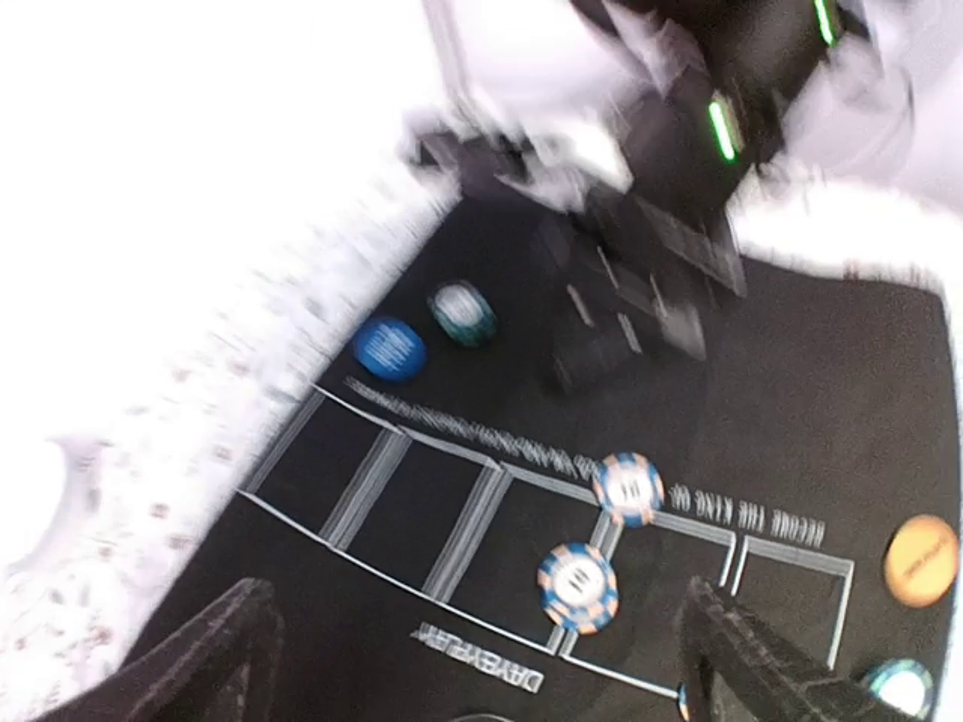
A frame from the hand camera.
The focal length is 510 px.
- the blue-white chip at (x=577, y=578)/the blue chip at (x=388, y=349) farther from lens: the blue chip
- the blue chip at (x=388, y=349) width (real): 5 centimetres
